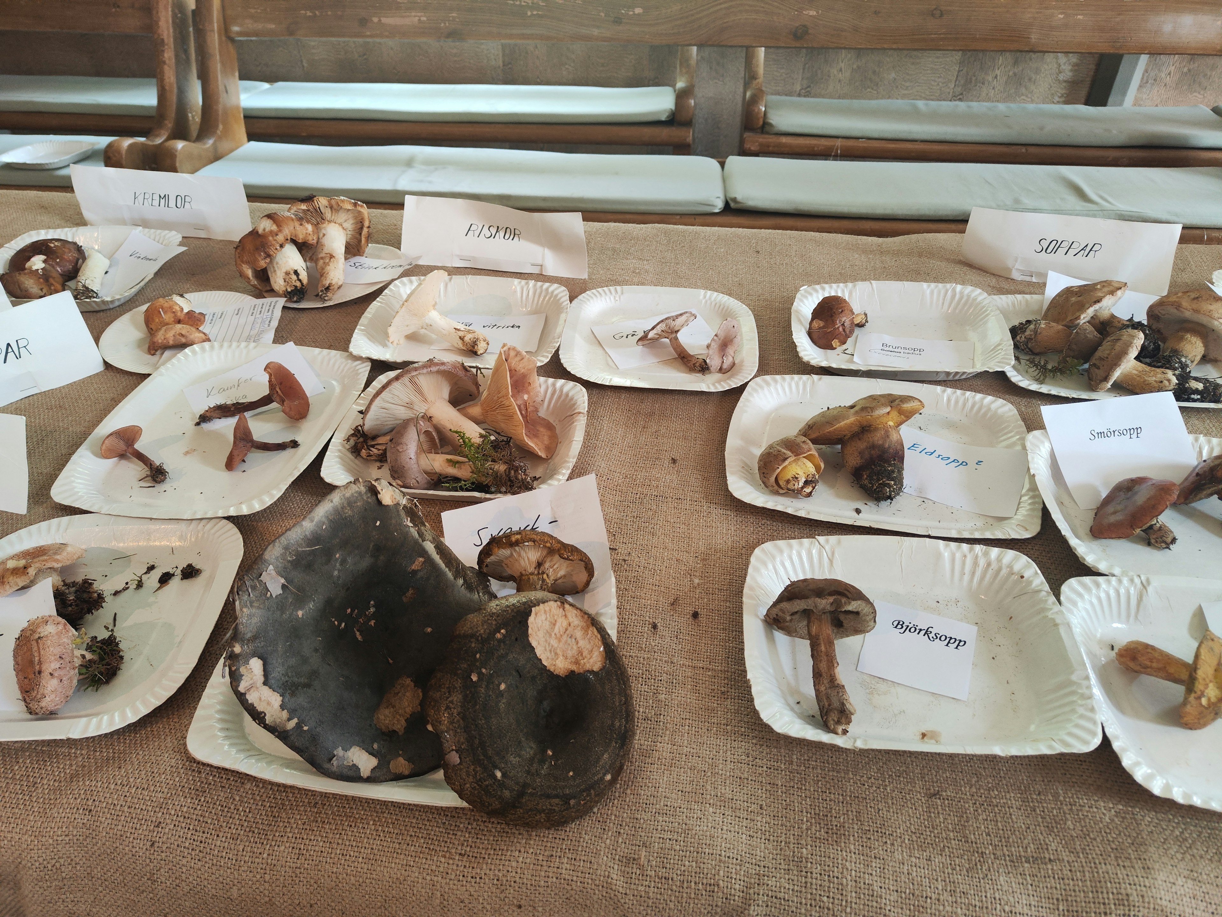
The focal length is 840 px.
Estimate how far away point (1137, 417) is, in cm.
65.9
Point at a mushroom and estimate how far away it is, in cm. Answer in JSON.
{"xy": [823, 632], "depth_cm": 51.4}
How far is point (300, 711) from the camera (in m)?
0.42
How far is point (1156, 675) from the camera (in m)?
0.50
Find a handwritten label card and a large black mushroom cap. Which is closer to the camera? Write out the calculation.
Handwritten label card: at (163, 201), depth ~ 99.4 cm
Large black mushroom cap: at (350, 632), depth ~ 44.8 cm
Compare the depths: 44.8 < 99.4
Answer: large black mushroom cap
